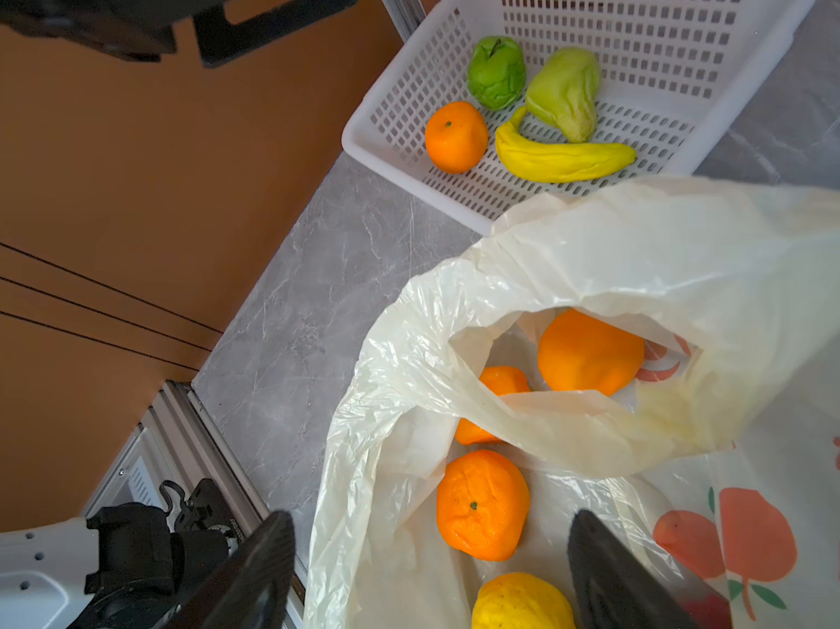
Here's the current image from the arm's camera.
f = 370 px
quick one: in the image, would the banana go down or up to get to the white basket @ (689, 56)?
up
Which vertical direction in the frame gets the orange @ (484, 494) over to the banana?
up
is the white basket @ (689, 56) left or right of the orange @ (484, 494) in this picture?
right
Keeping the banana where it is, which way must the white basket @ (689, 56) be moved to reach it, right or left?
left
